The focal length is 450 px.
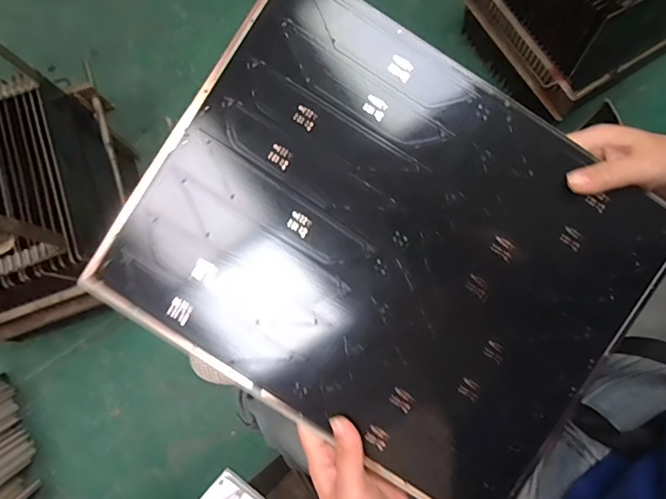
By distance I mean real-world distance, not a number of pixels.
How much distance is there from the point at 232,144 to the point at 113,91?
1.010 m

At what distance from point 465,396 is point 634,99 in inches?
45.33

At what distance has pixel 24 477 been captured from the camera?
1.004 metres

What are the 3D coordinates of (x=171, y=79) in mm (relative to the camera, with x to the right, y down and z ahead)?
(-387, -423, 1190)

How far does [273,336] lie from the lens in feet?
1.210

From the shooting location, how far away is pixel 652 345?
1.281 ft

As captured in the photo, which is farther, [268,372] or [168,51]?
[168,51]

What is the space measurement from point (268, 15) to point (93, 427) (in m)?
0.958

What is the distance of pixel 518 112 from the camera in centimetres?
33.1

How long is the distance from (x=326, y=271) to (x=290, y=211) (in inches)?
2.17

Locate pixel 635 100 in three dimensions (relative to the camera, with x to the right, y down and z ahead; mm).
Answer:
(814, -402, 1093)

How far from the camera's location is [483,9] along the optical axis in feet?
2.993

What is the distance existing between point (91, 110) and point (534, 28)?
90.4 centimetres

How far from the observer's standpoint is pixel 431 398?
1.156ft

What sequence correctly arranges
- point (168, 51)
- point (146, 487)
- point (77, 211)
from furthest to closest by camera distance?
1. point (168, 51)
2. point (146, 487)
3. point (77, 211)

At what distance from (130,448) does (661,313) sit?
0.996m

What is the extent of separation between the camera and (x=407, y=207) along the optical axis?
0.350 m

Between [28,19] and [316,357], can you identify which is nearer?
[316,357]

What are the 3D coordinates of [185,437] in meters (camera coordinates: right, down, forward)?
(-0.285, 0.376, 0.959)

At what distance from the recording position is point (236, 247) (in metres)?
0.374

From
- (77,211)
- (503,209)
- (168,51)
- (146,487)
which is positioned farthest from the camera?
(168,51)

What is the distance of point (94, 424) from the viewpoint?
1.014 m

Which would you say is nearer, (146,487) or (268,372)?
(268,372)
